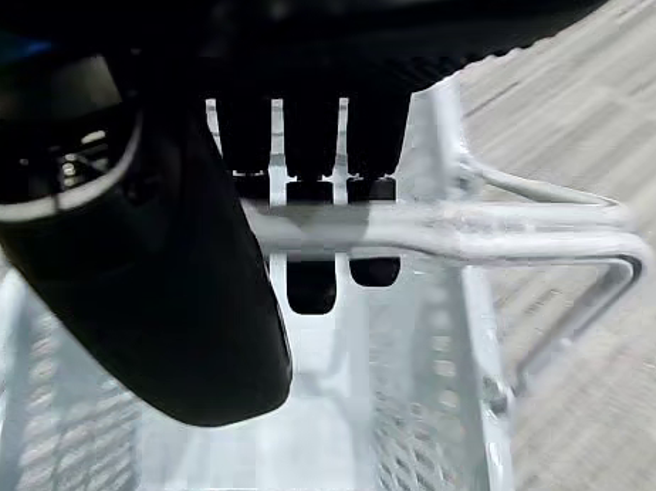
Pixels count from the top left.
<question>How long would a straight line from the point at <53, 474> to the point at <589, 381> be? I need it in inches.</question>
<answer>25.9 in</answer>
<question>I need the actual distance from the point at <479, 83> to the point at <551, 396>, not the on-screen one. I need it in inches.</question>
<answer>27.7 in</answer>
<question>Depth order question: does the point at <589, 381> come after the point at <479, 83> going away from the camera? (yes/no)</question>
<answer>No</answer>
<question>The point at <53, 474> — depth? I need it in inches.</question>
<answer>9.6 in</answer>
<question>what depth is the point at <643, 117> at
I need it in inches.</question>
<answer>37.2 in</answer>
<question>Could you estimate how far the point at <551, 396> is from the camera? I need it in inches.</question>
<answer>24.9 in</answer>
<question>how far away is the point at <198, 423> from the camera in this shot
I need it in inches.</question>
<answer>3.5 in</answer>
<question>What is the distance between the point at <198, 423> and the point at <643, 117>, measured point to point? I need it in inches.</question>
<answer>44.2 in</answer>
